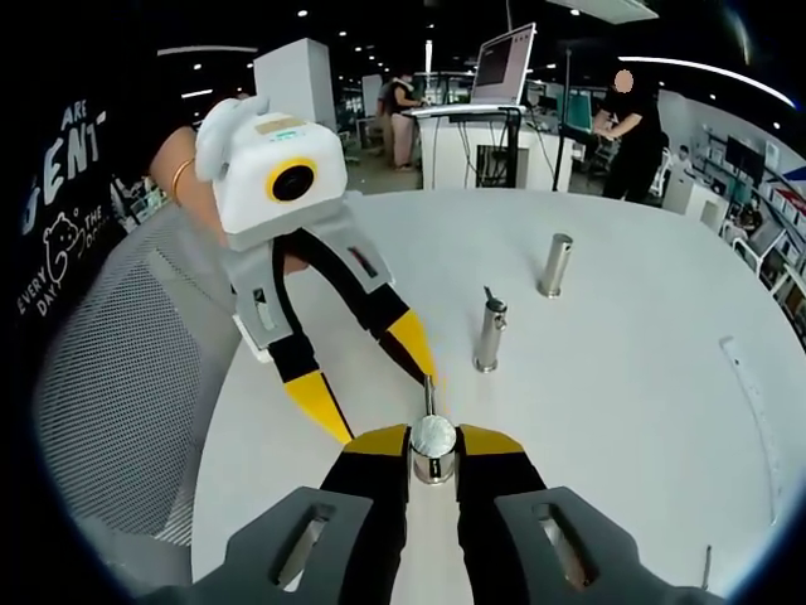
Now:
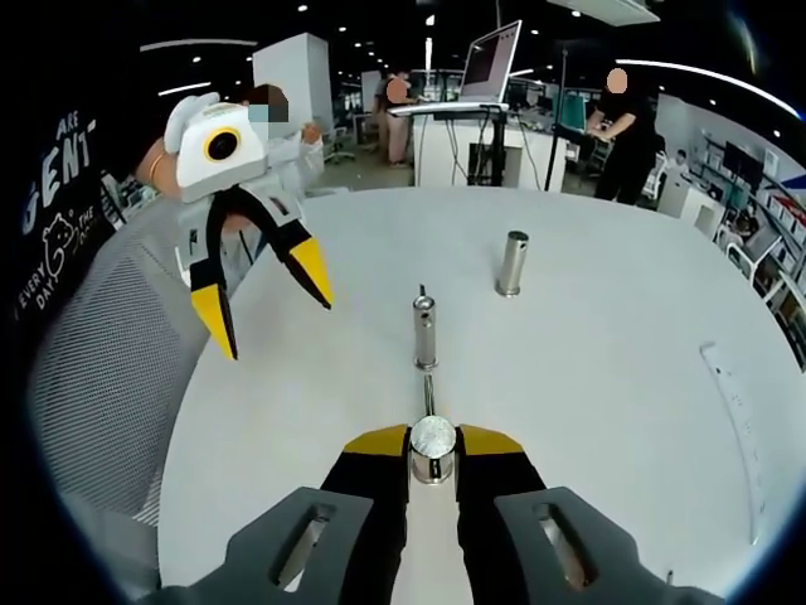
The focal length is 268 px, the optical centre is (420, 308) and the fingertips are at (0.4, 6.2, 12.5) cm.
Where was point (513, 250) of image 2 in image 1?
[558, 252]
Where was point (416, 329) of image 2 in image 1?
[484, 331]
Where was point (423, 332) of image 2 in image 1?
[493, 334]
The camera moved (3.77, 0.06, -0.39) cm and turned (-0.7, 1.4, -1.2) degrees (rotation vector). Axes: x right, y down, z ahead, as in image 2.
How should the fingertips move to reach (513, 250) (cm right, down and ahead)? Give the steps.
In image 1: (558, 252)
Lens distortion: too large to triangulate
Depth by eye ≈ 22.3 cm
Right of the camera ≈ 8.2 cm
Down from the camera ≈ -5.1 cm
From the fingertips = (right, down, depth) − fingertips = (8.2, -5.1, 22.3) − (0.4, 6.2, 12.5) = (7.8, -11.3, 9.8) cm
Between the fingers? no
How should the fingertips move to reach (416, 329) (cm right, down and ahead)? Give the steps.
In image 1: (484, 331)
Lens distortion: small
With the camera's turn undone = (484, 331) rotated by (0.7, -1.4, 1.2) degrees = (477, 329)
Disparity in x = 477 − 416 = 61 px
Pixels from centre = 477 − 420 = 57 px
Depth = (focal length × move right − pixels from centre × move ahead) / disparity = (268 × 3.77 − 57 × (-0.39)) / 61 = (1010.36 − (-22.23)) / 61 = 1032.59 / 61 = 16.9 cm
Right of the camera = (x − centre x) × depth / focal length = (416 − 420) × 16.9 / 268 = -0.3 cm
Down from the camera = (y − centre y) × depth / focal length = (329 − 308) × 16.9 / 268 = 1.3 cm
From the fingertips = (right, down, depth) − fingertips = (-0.3, 1.3, 16.9) − (0.4, 6.2, 12.5) = (-0.7, -4.9, 4.4) cm
Between the fingers? no
